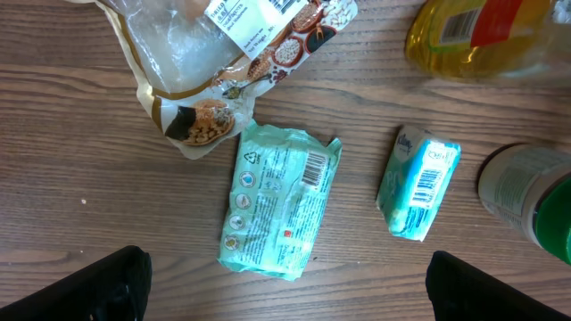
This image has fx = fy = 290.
Q1. So that the arms' paths don't cross, which object should the left-hand arm in the image handle, the mint-green pack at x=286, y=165 or the yellow bottle at x=486, y=40?
A1. The mint-green pack.

Q2. If a pointer landed on the yellow bottle at x=486, y=40 when it was meant for the mint-green pack, which direction would correct it, left or right?
A2. Left.

Q3. If the two objects were actually the same size, which would look smaller in the image, the yellow bottle at x=486, y=40 or the mint-green pack?
A3. The mint-green pack.

Q4. A horizontal line sweeps up the photo from the bottom edge. Which of the yellow bottle at x=486, y=40 or the mint-green pack does it touch first?
A4. The mint-green pack.

Q5. If two balls were rolled at equal speed straight from the camera, one to the mint-green pack and one to the yellow bottle at x=486, y=40, which object would be hit later, the yellow bottle at x=486, y=40 or the mint-green pack?
A5. The mint-green pack.

Q6. After a quarter turn clockwise of the image, which of the yellow bottle at x=486, y=40 or the mint-green pack lies closer to the left edge?
A6. The mint-green pack.

